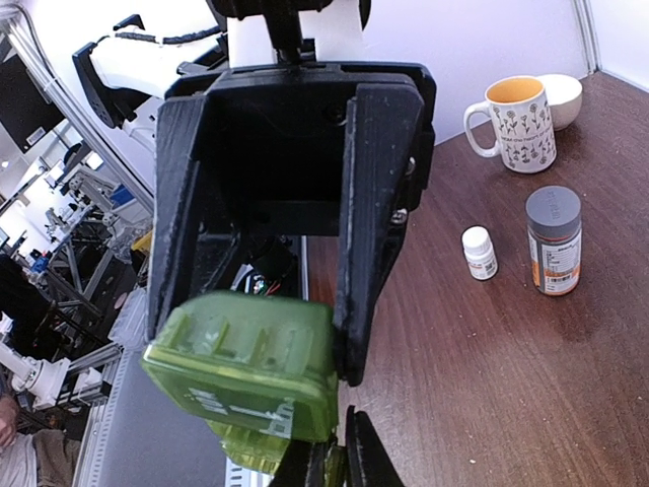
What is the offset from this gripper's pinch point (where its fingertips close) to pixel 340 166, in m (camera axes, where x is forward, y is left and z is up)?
(0.028, -0.002, 0.081)

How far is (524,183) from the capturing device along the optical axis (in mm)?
431

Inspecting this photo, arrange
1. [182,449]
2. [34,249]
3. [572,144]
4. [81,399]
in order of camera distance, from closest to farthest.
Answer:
[182,449]
[572,144]
[81,399]
[34,249]

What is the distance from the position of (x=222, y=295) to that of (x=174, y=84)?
90 mm

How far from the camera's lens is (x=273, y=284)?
536 millimetres

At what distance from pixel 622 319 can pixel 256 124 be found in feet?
1.17

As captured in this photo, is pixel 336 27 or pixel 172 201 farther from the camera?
pixel 336 27

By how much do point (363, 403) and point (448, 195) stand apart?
32.3cm

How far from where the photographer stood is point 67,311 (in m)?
2.67

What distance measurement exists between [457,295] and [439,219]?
0.14 metres

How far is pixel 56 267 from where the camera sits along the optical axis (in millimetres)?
2918

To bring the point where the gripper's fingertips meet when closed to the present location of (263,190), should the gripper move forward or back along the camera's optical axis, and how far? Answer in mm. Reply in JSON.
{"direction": "forward", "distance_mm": 37}

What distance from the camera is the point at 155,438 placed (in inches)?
17.20

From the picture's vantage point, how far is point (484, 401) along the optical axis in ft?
0.91

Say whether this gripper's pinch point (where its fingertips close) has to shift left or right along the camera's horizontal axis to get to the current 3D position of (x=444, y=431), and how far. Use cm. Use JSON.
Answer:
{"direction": "right", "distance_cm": 10.6}

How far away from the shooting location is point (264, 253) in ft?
1.70

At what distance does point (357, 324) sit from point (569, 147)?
0.53m

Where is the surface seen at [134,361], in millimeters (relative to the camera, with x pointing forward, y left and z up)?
(617, 412, -254)

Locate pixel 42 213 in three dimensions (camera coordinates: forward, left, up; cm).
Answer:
(288.0, 318.2, 30.4)

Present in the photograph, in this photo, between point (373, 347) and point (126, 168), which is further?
point (126, 168)

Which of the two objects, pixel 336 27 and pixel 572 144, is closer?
pixel 336 27

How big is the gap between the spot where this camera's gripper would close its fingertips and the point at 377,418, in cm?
26.5

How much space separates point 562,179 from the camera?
0.40m

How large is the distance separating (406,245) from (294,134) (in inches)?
15.11

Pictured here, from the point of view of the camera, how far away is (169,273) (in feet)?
0.25

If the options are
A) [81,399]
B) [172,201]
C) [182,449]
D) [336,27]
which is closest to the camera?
[172,201]

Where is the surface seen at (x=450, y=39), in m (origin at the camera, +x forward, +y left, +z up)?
(0.532, -0.223, 0.371)
